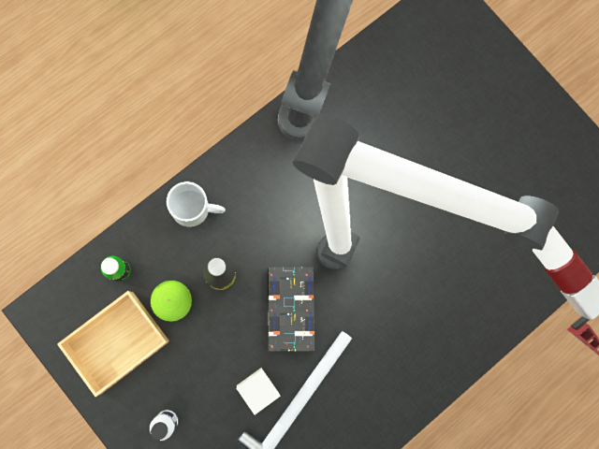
[INFO] the spot at pixel column 414, row 298 compared to the spot at pixel column 390, row 184, nearer: The spot at pixel column 390, row 184
[INFO] the bottle seen at column 219, row 272 compared to the spot at pixel column 272, row 335, nearer: The bottle seen at column 219, row 272
[INFO] range to the mug seen at column 190, row 204: 134 cm
